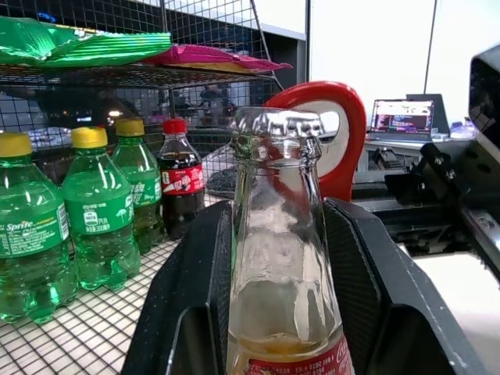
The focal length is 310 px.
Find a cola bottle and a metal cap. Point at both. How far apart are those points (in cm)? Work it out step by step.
Cola bottle: pixel (183, 185), depth ≈ 42.6 cm
Metal cap: pixel (252, 120), depth ≈ 8.8 cm
Difference across the image ≈ 9.6 cm
Depth difference = 42.6 - 8.8 = 33.8 cm
Total distance = √(difference across the image² + depth difference²) = √(9.6² + 33.8²) = 35.1 cm
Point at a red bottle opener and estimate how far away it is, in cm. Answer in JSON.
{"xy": [320, 98], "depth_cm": 11.1}
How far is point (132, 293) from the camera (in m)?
0.325
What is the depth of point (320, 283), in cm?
9.0
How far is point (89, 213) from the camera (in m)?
0.306
